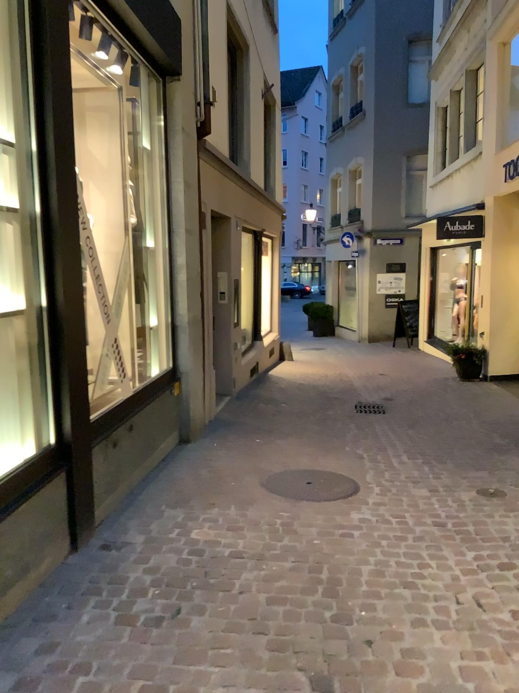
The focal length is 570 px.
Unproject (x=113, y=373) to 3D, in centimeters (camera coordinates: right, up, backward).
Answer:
(-95, -23, -378)

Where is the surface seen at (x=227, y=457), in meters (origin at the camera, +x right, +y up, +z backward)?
(-0.26, -0.98, -4.77)

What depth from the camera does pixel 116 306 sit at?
3738mm

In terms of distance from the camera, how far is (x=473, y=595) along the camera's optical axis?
2.60 meters

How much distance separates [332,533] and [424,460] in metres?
1.76

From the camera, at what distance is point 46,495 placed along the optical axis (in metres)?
2.75

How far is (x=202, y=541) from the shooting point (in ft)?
10.2

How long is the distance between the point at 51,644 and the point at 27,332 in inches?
55.5

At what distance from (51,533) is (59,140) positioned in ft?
6.21

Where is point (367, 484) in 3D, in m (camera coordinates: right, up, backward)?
(0.78, -1.04, -4.12)

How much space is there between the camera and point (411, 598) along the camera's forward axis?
2561mm

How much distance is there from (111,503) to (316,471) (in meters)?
1.60

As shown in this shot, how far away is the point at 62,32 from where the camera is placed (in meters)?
2.79

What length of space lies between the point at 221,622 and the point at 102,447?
1426 millimetres

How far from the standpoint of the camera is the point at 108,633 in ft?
7.40

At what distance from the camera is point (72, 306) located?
2.90m

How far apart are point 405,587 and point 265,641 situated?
0.78 m

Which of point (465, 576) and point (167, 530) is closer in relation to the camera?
point (465, 576)

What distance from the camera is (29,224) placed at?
2758mm
